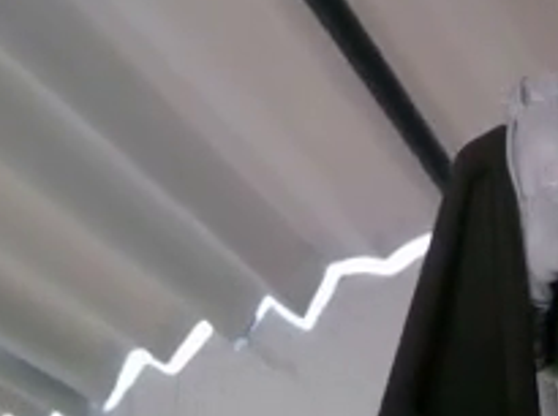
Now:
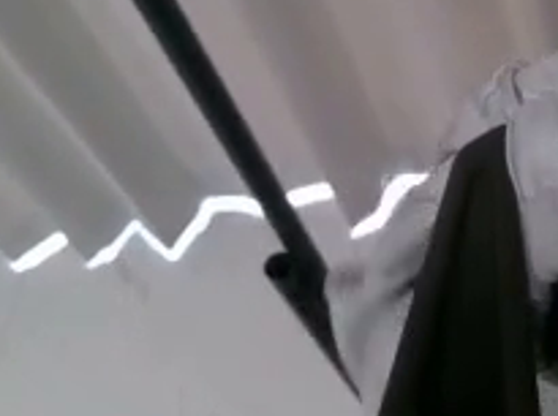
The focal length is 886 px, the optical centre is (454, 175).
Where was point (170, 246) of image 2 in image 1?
[302, 315]
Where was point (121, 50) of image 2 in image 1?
[227, 142]
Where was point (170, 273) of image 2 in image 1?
[308, 343]
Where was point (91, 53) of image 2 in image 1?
[201, 151]
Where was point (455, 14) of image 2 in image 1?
[531, 28]
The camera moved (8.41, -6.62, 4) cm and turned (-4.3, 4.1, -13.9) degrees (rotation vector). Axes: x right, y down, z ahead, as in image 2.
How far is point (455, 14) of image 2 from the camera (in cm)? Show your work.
In image 1: (531, 28)
Lens distortion: small
Without the rotation = (531, 28) rotated by (4.3, -4.1, 13.9) degrees = (510, -24)
Disparity in x = 510 - 455 = 55 px
Pixels from centre = 510 - 454 = 56 px
Depth = (focal length · move right - pixels from centre · move ahead) / disparity = (886 · 8.41 - 56 · 4) / 55 = (7451.26 - 224) / 55 = 7227.26 / 55 = 131.4 cm
